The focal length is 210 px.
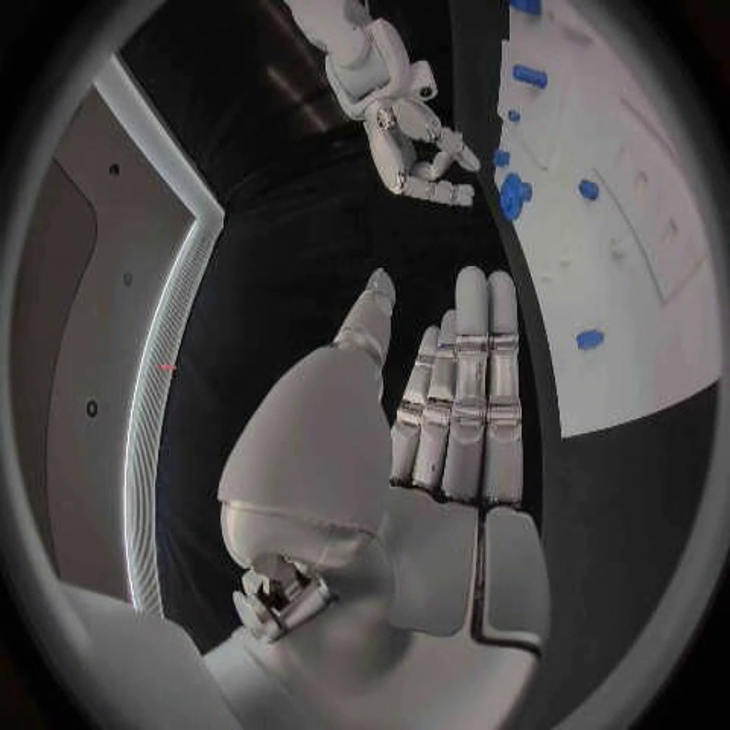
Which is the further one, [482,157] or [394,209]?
[394,209]

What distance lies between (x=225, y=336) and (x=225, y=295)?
9.23 inches

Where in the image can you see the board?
(639, 303)

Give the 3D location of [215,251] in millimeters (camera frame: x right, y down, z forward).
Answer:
(-1102, -661, 1130)

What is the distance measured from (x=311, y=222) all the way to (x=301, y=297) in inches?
15.39

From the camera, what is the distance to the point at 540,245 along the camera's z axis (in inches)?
7.82

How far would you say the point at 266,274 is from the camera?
0.912m

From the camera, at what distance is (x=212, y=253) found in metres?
1.118

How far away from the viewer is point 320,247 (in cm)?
87.8

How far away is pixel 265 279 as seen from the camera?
2.968 ft

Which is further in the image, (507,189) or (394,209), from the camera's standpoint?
(394,209)

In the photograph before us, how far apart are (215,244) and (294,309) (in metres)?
1.002

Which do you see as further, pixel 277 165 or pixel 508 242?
pixel 277 165

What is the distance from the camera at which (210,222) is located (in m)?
1.046

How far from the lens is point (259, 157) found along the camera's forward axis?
39.60 inches

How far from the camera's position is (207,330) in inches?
35.66

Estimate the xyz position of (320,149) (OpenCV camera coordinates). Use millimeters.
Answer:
(-321, -1118, 1016)

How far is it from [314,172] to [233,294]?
81.8 cm
